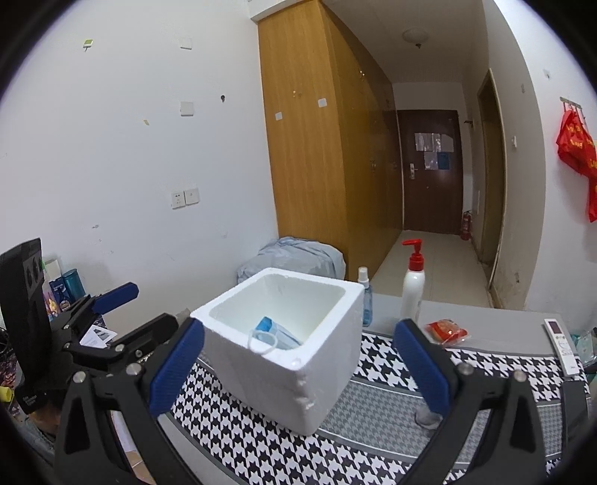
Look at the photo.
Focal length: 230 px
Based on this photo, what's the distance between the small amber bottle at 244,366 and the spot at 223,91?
This photo doesn't show any small amber bottle.
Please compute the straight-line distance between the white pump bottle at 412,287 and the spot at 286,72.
170.4 cm
